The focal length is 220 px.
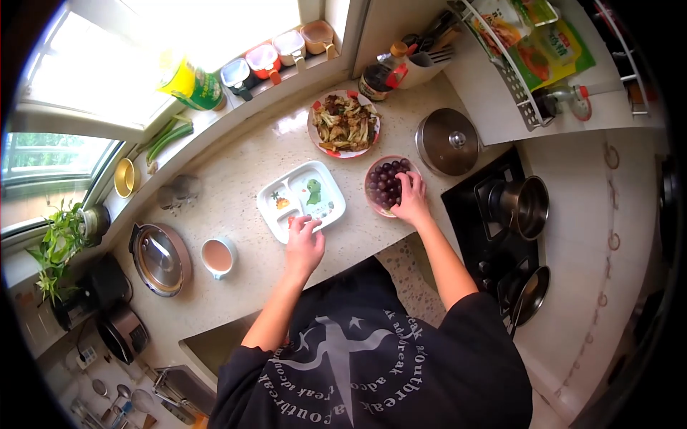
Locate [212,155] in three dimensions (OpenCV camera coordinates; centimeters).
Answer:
(-39.0, -16.9, 59.6)

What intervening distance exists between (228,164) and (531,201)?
1.099 metres

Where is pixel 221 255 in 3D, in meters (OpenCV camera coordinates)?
(-0.357, 0.140, 0.605)

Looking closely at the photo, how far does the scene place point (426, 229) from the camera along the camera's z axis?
503 millimetres

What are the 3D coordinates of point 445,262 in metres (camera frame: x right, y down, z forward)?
(0.240, 0.116, 0.438)

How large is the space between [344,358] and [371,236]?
0.430 m

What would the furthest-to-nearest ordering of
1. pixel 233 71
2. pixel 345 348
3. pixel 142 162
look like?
pixel 142 162 → pixel 233 71 → pixel 345 348

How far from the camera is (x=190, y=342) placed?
70.1 cm

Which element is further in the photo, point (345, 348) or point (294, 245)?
point (294, 245)

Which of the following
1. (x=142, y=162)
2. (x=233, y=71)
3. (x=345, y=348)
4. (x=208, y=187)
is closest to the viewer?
(x=345, y=348)

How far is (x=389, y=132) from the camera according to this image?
643 mm

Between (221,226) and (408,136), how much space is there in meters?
0.667

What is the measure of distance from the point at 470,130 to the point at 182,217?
41.01 inches

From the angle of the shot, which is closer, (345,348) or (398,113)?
(345,348)

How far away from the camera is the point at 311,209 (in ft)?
2.147

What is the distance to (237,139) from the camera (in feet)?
1.963

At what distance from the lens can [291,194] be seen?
0.649 metres

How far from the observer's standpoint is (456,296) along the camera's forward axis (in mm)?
386

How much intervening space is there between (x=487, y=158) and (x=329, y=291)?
0.727m

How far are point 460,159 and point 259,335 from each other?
0.754 m

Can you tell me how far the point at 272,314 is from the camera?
40.4cm

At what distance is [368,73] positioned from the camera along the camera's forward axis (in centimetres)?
49.1

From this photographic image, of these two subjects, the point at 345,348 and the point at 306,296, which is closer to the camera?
the point at 345,348
